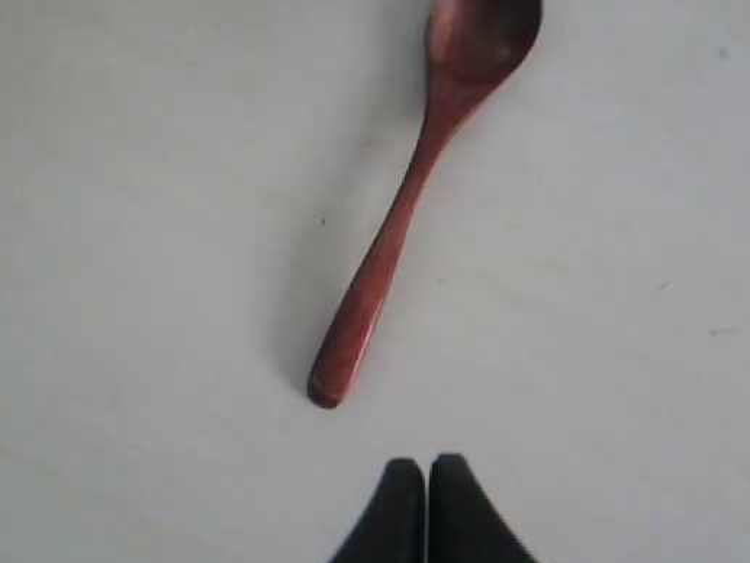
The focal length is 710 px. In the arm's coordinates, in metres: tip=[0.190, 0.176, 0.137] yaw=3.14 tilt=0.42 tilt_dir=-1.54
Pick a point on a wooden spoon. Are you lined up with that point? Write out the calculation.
Wooden spoon: at (479, 39)
Spot straight below the gripper: (423, 429)
Error right in the image: about 0.019 m
Error up in the image: about 0.145 m
Image right, in the arm's axes = (cos(yaw), sin(yaw)) = (cos(3.14), sin(3.14)) = (-1.000, 0.002)
Image up, in the arm's axes = (-sin(yaw), cos(yaw)) = (-0.002, -1.000)
Move = error right * image right + error up * image up = 0.019 * (-1.000, 0.002) + 0.145 * (-0.002, -1.000) = (-0.019, -0.145) m
New position = tip + move = (0.190, 0.176) + (-0.019, -0.145) = (0.171, 0.031) m
Distance to move = sqrt((-0.019)^2 + (-0.145)^2) = 0.146 m
Lined up (within 0.02 m)? 0.146 >= 0.02, so no
